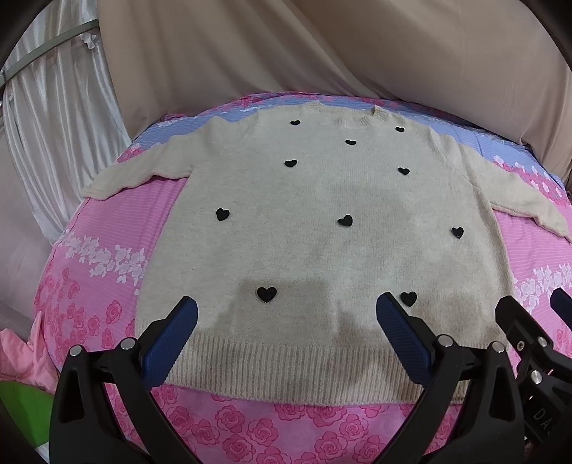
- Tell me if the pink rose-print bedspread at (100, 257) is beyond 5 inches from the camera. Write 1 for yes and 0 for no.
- 1
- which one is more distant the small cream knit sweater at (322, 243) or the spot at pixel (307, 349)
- The small cream knit sweater at (322, 243).
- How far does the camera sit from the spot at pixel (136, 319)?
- Approx. 20.2 centimeters.
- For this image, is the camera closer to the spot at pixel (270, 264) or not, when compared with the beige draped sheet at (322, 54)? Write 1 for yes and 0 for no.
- 1
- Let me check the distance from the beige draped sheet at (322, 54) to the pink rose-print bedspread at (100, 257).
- Approx. 64.8 centimeters.
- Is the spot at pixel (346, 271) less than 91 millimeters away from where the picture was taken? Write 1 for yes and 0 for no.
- 0
